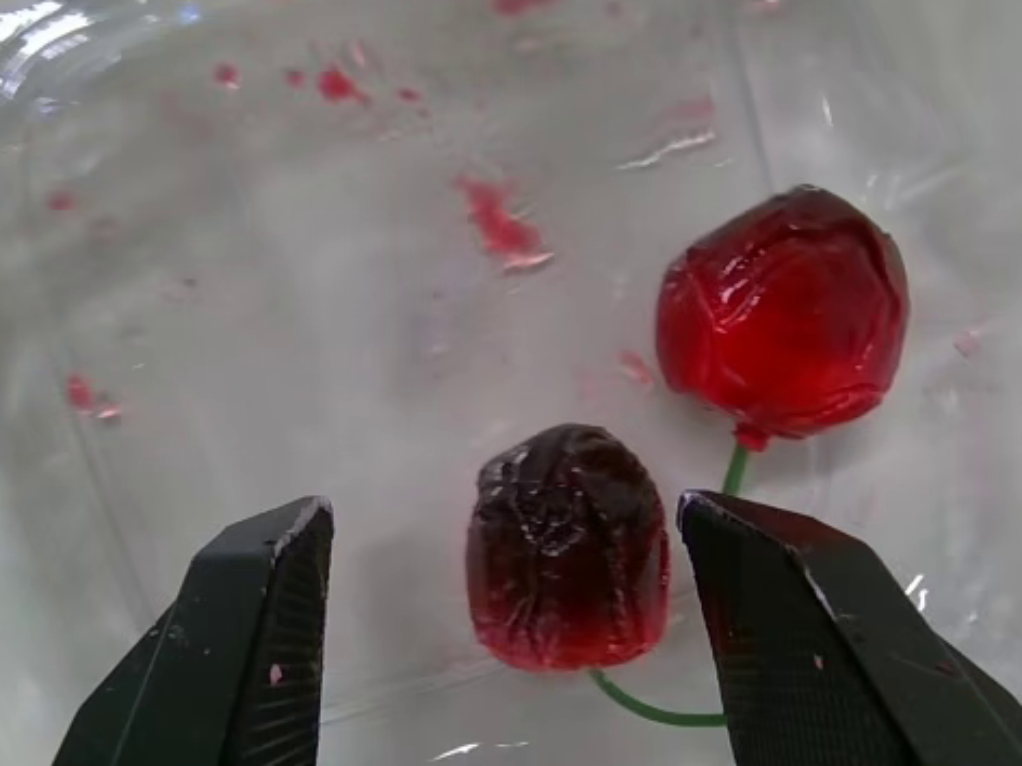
How far is the brighter cherry at pixel <780, 317> from where the picture was taken? Answer in a sentence.
=> As far as I can tell, the brighter cherry at pixel <780, 317> is 10.0 cm from the camera.
Width of the darker cherry at pixel <574, 550> please. Answer in a sentence.
=> Side to side, the width of the darker cherry at pixel <574, 550> is about 2.5 cm.
Can you measure the darker cherry at pixel <574, 550> to the brighter cherry at pixel <780, 317>? Answer in a sentence.
=> Going straight from the darker cherry at pixel <574, 550> to the brighter cherry at pixel <780, 317> covers 3.7 cm.
How far is the darker cherry at pixel <574, 550> from me, looking through this camera? Answer in a sentence.
=> Along the camera's viewing axis, the darker cherry at pixel <574, 550> is 9.8 cm out.
